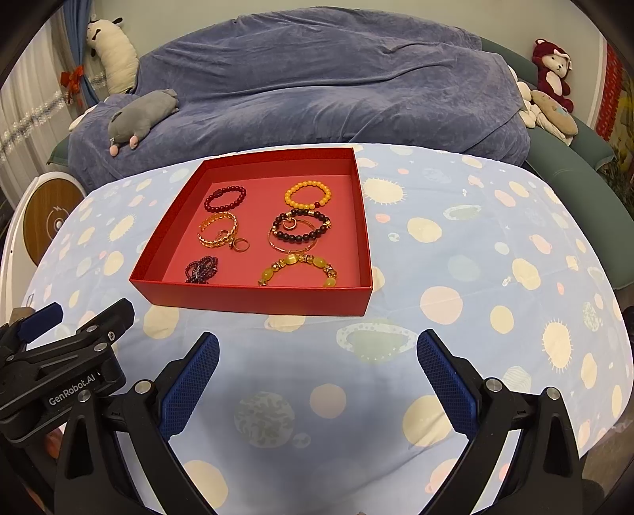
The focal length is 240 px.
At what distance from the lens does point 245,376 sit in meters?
0.194

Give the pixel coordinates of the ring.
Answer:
(240, 246)

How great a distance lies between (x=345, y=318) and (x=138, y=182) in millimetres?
552

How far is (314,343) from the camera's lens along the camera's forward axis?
0.693 feet

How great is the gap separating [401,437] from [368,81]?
1.284m

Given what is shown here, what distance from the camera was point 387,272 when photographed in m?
0.253

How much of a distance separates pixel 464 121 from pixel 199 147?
3.418ft

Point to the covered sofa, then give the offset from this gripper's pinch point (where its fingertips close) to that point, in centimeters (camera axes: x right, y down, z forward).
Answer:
[317,79], offset (-0.5, -92.7, 79.7)

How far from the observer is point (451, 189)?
1.130 feet

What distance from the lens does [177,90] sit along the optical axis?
965 mm

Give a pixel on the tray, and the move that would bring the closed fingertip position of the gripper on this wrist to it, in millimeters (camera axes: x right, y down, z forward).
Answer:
(258, 303), offset (-54, -4, 83)

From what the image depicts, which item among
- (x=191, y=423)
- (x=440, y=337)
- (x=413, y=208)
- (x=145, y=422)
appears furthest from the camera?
(x=413, y=208)

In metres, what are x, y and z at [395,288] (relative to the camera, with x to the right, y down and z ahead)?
(0.079, 0.022, 0.241)

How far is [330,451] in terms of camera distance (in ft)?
0.503

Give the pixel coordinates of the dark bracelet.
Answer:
[303, 228]

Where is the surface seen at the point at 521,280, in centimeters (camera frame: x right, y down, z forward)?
(25.7, 1.8, 23.2)

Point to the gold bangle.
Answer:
[222,235]

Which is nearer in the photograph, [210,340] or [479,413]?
[479,413]

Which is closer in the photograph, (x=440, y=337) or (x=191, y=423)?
(x=191, y=423)

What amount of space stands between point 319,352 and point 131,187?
0.551 meters

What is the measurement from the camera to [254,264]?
0.269 metres

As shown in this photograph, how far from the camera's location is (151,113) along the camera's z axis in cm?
77.1
